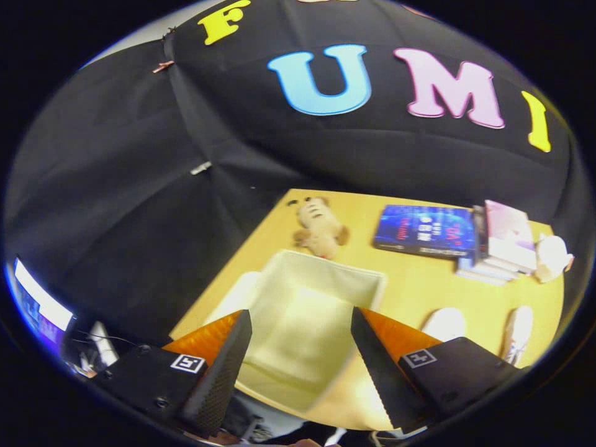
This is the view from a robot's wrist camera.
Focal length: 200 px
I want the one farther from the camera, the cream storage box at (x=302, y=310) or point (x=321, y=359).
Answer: The cream storage box at (x=302, y=310), by depth.
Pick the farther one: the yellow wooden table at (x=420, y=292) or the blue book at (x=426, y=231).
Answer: Looks like the blue book.
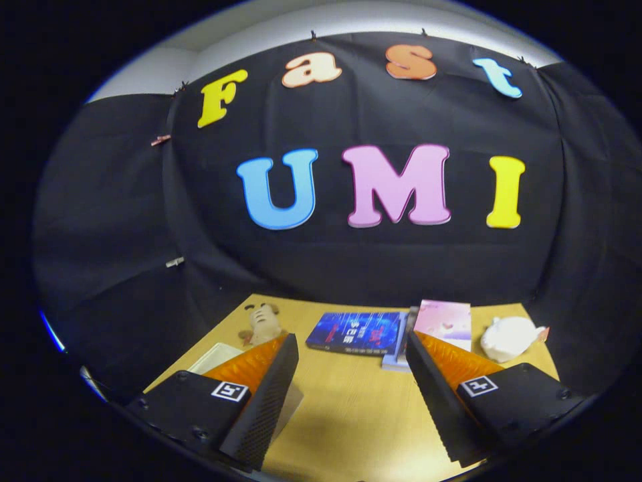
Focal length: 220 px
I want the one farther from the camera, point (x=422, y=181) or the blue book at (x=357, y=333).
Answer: Point (x=422, y=181), by depth.
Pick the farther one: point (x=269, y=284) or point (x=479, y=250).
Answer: Looks like point (x=269, y=284).
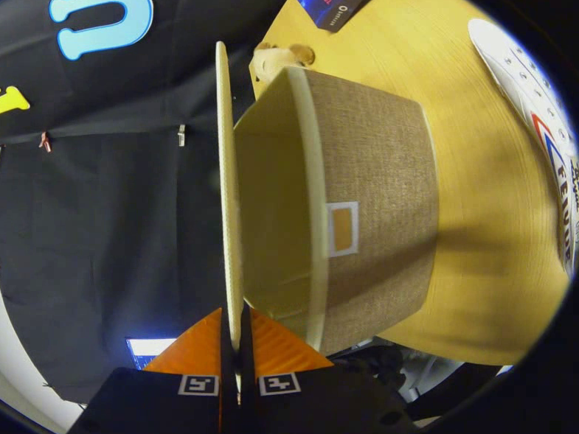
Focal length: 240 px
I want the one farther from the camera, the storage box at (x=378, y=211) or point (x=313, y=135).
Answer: The storage box at (x=378, y=211), by depth.
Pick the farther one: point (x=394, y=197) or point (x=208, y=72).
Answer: Looks like point (x=208, y=72).
